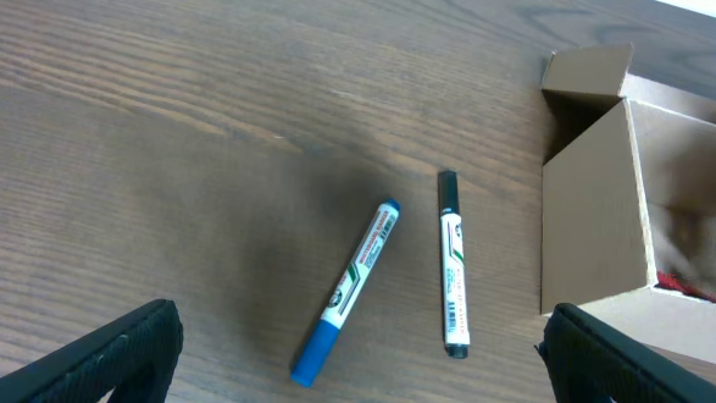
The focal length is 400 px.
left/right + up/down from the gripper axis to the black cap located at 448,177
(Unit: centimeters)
In the gripper's frame, pointing the fingers straight at the black cap located at 448,177 calls for a shift of 7.2 centimeters to the right and 6.5 centimeters down.
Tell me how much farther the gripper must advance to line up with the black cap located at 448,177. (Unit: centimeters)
22.1 centimeters or so.
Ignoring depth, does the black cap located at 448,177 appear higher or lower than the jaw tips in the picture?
In the picture, the black cap located at 448,177 appears higher than the jaw tips.
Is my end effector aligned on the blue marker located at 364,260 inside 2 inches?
No.
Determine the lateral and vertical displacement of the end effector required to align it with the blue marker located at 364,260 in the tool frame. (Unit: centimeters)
You'd move 0.3 centimeters to the right and 9.5 centimeters down.
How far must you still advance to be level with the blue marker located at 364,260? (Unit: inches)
About 6.0 inches.
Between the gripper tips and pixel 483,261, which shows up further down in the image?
The gripper tips are further down in the image.
